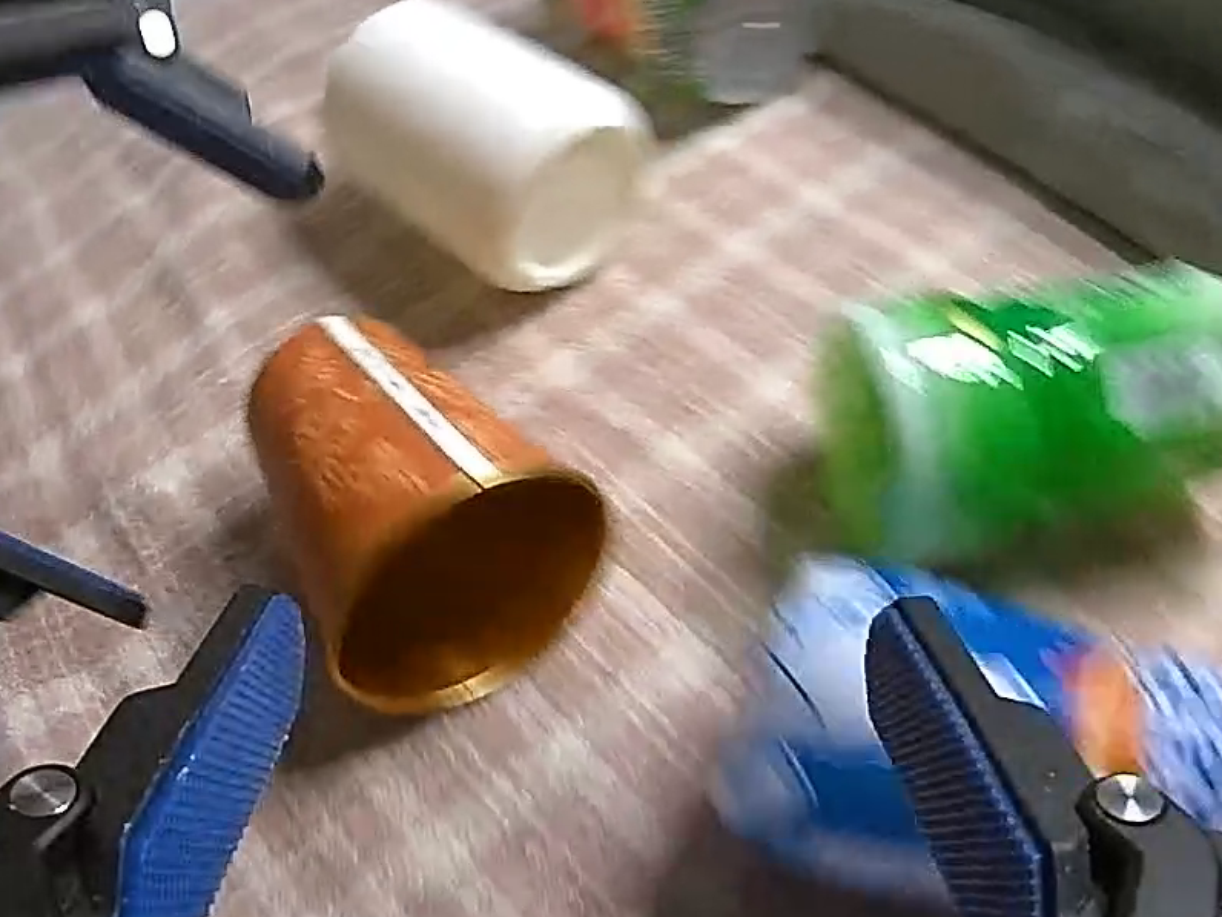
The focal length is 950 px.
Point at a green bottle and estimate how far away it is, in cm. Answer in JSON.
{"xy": [975, 424], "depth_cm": 19.8}
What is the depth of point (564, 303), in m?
0.314
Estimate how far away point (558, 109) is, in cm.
27.4
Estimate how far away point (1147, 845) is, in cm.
6.4
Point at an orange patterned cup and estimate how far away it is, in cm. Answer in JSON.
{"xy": [404, 598], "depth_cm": 23.6}
